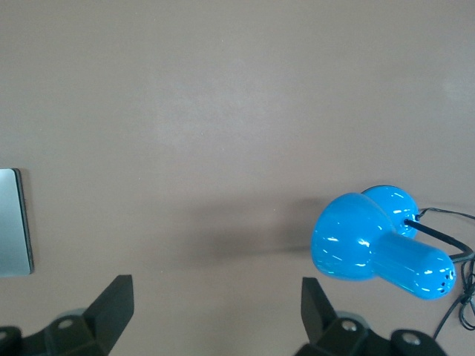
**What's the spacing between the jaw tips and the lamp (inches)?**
8.7

